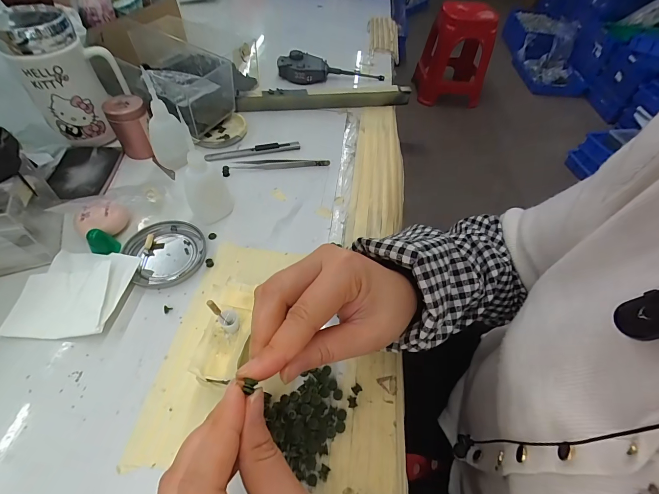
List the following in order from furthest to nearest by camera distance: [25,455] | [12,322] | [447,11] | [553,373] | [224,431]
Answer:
[447,11] → [12,322] → [25,455] → [553,373] → [224,431]

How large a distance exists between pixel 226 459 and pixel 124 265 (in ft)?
0.79

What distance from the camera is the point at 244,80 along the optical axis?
0.54 m

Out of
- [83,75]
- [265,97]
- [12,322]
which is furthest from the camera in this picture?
[265,97]

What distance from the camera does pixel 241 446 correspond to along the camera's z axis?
144 millimetres

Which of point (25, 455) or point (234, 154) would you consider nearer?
point (25, 455)

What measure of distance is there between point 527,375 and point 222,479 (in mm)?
202

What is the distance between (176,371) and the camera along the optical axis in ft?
0.85

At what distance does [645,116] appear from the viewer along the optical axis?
169.1 centimetres

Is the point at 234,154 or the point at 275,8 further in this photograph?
the point at 275,8

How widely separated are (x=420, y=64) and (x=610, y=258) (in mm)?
2276

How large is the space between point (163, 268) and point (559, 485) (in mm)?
345

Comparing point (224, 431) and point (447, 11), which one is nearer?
point (224, 431)

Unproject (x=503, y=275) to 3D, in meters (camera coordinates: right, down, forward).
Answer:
(0.162, 0.026, 0.296)

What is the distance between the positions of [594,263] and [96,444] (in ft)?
1.20

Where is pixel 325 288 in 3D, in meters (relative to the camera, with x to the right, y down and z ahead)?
(-0.002, 0.023, 0.174)

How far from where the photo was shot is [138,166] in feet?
1.34

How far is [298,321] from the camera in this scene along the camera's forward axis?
16.8cm

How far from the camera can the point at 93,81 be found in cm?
38.9

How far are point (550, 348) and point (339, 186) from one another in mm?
277

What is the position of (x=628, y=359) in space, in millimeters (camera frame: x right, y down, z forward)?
(158, 59, 167)

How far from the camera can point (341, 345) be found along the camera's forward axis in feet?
0.60

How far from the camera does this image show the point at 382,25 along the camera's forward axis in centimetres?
70.4
